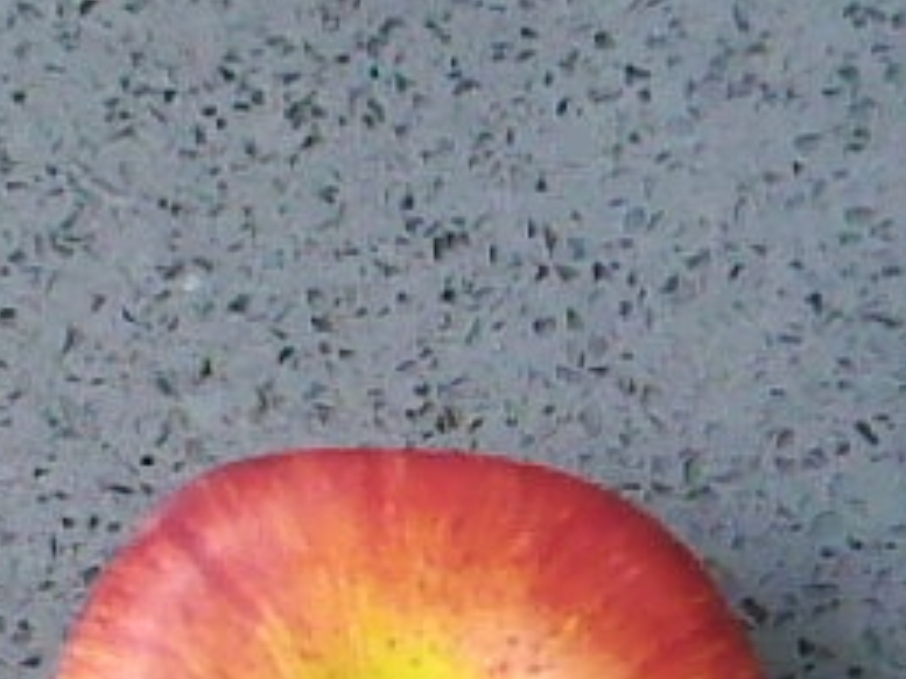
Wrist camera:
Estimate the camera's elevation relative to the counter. 19.4 centimetres
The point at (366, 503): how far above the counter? 5.9 centimetres
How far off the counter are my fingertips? 7.0 centimetres
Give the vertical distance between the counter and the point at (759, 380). 0.0 centimetres
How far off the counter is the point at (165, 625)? 6.0 centimetres
